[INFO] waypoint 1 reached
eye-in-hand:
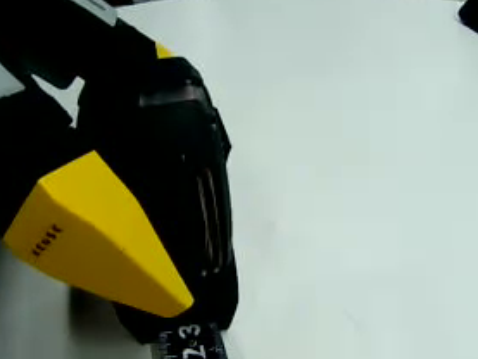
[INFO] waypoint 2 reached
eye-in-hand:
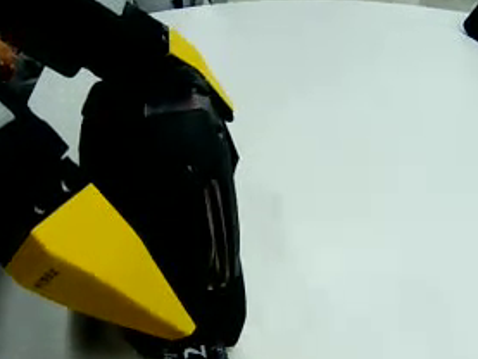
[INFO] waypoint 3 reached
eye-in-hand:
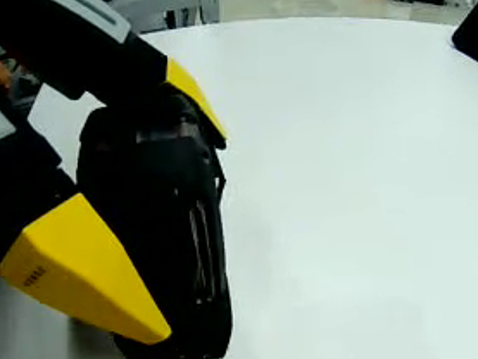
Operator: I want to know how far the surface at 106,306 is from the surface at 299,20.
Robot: roughly 48.6 cm
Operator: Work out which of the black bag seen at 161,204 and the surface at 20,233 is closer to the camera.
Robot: Going with the surface at 20,233.
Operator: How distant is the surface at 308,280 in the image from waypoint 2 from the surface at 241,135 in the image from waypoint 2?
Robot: 10.8 cm
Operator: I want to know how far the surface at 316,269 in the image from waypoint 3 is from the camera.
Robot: About 16.7 cm from the camera.
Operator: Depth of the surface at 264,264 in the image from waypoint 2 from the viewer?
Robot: It's roughly 15.9 cm from the lens.
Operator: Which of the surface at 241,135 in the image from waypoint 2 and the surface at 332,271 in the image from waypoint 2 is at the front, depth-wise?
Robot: I'd say the surface at 332,271 in the image from waypoint 2.
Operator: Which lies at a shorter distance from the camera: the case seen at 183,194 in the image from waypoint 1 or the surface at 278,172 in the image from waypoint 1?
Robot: The case seen at 183,194 in the image from waypoint 1 is in front.
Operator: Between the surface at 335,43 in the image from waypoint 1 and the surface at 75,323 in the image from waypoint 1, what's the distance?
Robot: Approximately 30.9 cm.
